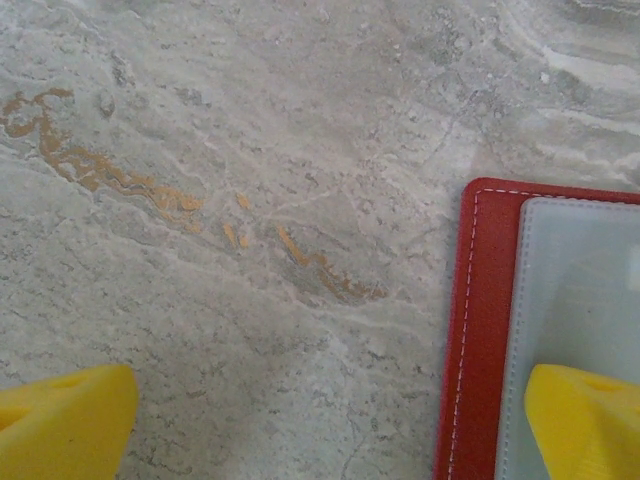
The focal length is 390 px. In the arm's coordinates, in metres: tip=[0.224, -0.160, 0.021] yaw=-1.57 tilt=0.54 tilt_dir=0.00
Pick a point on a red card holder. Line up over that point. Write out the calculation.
Red card holder: at (492, 200)
Where the gripper would land: (330, 377)
Gap right in the picture ≈ 0.043 m
Gap up in the picture ≈ 0.046 m
Picture right, in the arm's axes = (cos(yaw), sin(yaw)) = (cos(-1.57), sin(-1.57)) = (0.001, -1.000)
Picture up, in the arm's axes = (-sin(yaw), cos(yaw)) = (1.000, 0.001)
Move = gap right * picture right + gap up * picture up = 0.043 * (0.001, -1.000) + 0.046 * (1.000, 0.001) = (0.046, -0.043) m
Target = tip + move = (0.224, -0.160) + (0.046, -0.043) = (0.270, -0.203) m
Length of the move = sqrt(0.046^2 + (-0.043)^2) = 0.063 m
Lined up before the move (within 0.02 m)? 0.063 >= 0.02, so no
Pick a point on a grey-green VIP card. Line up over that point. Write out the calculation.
Grey-green VIP card: at (576, 287)
Where the gripper would land: (330, 377)
Gap right in the picture ≈ 0.065 m
Gap up in the picture ≈ 0.023 m
Picture right, in the arm's axes = (cos(yaw), sin(yaw)) = (cos(-1.57), sin(-1.57)) = (0.001, -1.000)
Picture up, in the arm's axes = (-sin(yaw), cos(yaw)) = (1.000, 0.001)
Move = gap right * picture right + gap up * picture up = 0.065 * (0.001, -1.000) + 0.023 * (1.000, 0.001) = (0.023, -0.065) m
Target = tip + move = (0.224, -0.160) + (0.023, -0.065) = (0.247, -0.225) m
Length of the move = sqrt(0.023^2 + (-0.065)^2) = 0.069 m
Lined up before the move (within 0.02 m)? 0.069 >= 0.02, so no
